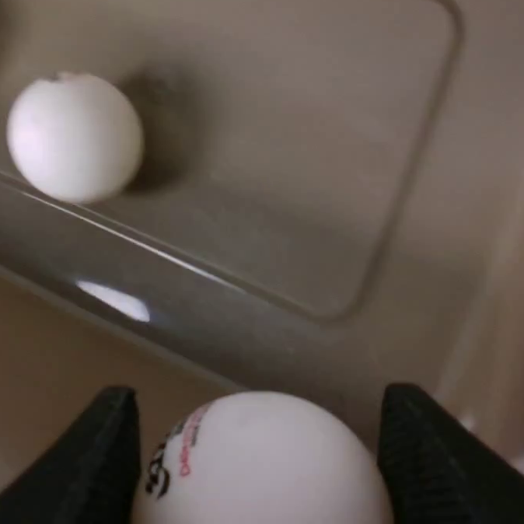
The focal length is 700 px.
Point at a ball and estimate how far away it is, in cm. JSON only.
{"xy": [260, 462], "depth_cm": 9.9}
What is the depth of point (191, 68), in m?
0.238
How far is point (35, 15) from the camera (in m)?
0.261
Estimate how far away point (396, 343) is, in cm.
21.2
